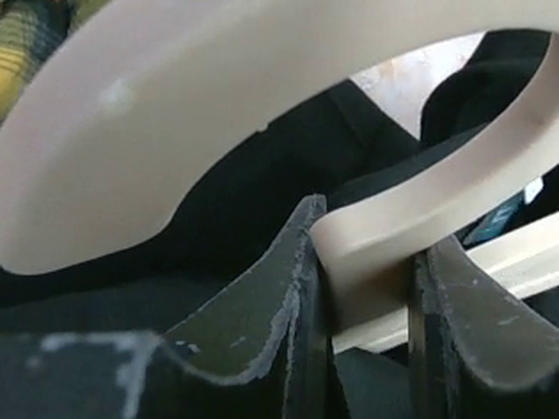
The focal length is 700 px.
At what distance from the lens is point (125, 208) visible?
90 millimetres

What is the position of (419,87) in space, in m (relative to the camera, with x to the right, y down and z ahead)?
(0.110, -0.096, 0.532)

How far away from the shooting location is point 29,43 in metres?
0.301

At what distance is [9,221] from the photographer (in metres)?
0.086

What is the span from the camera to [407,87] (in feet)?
1.734

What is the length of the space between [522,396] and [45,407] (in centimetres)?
2.5

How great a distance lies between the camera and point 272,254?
11.4cm

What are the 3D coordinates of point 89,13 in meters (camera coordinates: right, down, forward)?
(-0.089, -0.092, 0.330)

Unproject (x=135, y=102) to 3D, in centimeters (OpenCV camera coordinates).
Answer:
(-1.4, -1.0, 6.8)

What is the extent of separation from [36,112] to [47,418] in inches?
1.74

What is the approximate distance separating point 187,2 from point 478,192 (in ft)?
0.202

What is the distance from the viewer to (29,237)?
0.091 meters

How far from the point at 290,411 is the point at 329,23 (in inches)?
1.41

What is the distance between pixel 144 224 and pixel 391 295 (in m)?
0.055

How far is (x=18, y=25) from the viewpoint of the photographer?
0.969 feet

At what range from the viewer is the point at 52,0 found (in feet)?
1.072

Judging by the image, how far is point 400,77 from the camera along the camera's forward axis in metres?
0.528
